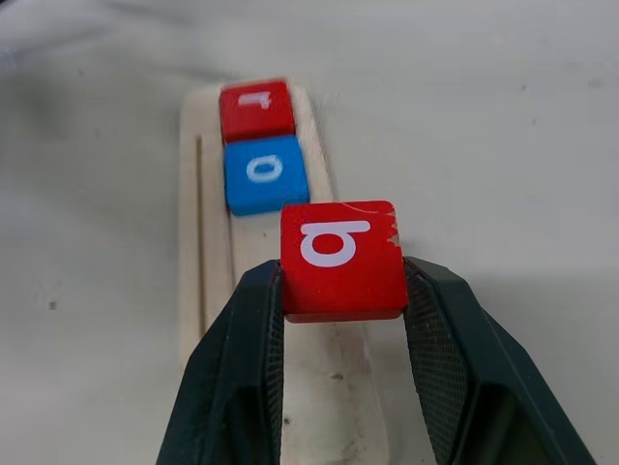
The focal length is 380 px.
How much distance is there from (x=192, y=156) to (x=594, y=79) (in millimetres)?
197

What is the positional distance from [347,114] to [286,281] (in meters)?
0.113

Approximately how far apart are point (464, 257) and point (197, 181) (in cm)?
10.8

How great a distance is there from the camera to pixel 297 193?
0.471 feet

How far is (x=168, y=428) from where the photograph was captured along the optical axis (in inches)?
2.18

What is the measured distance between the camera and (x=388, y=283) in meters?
0.090

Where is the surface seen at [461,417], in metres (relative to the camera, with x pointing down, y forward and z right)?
(0.030, 0.062, 0.026)

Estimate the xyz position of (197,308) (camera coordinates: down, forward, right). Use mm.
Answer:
(26, 131, -37)

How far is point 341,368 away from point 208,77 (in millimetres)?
156

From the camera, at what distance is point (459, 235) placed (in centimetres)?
14.3

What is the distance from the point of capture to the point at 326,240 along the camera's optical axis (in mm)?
97

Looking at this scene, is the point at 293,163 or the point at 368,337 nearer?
the point at 368,337

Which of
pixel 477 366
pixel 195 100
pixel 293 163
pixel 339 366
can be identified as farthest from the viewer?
pixel 195 100

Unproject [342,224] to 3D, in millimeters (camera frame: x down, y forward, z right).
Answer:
(-2, 99, 10)

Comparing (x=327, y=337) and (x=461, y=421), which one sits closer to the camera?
(x=461, y=421)

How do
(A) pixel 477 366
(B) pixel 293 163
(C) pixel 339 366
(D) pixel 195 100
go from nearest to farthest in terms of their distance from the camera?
(A) pixel 477 366 → (C) pixel 339 366 → (B) pixel 293 163 → (D) pixel 195 100

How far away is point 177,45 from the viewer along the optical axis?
21.1 cm

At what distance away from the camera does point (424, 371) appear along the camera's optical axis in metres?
0.081

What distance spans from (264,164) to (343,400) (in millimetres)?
90

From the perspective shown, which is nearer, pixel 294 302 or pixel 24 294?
pixel 294 302

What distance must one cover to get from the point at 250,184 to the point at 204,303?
0.047 meters

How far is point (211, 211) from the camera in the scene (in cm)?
14.9

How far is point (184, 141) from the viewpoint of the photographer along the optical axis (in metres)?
0.171
